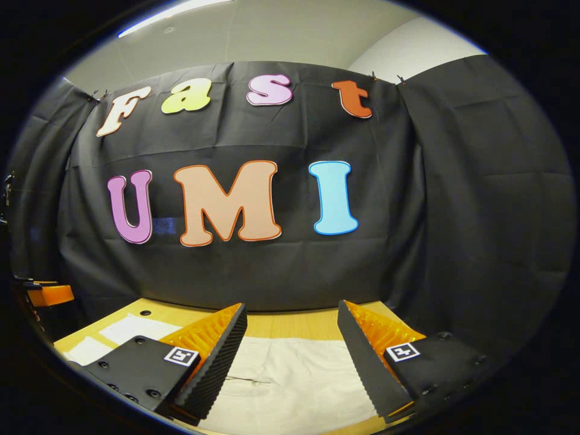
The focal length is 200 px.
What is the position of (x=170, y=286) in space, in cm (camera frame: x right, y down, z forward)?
(-47.2, 30.6, 61.6)

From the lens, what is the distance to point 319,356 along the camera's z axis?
37.7 cm

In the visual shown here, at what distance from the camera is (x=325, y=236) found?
646mm

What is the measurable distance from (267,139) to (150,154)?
0.46 meters

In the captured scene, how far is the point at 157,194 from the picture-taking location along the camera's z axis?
1.841 ft

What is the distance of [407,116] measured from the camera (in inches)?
28.06

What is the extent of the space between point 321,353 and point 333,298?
10.92 inches

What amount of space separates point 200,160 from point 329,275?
0.63 meters

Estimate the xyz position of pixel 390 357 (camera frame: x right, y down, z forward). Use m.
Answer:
(0.046, 0.072, 0.057)

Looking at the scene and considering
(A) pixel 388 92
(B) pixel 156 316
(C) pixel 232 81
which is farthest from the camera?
(A) pixel 388 92

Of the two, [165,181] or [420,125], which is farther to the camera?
[420,125]

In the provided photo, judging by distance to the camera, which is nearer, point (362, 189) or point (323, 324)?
point (323, 324)

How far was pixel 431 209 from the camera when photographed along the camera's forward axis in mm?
671

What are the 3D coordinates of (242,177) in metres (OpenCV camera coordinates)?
(-0.154, -0.149, 0.608)

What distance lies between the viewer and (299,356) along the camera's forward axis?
384 millimetres

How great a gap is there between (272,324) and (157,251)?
0.51 meters

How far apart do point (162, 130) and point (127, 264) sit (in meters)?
0.63

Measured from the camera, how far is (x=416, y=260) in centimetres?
67.3

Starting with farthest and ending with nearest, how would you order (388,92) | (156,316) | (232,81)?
(388,92)
(232,81)
(156,316)

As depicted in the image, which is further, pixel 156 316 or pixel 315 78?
pixel 315 78

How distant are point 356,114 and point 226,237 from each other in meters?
0.77

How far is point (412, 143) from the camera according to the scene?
2.323ft

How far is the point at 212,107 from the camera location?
23.61 inches
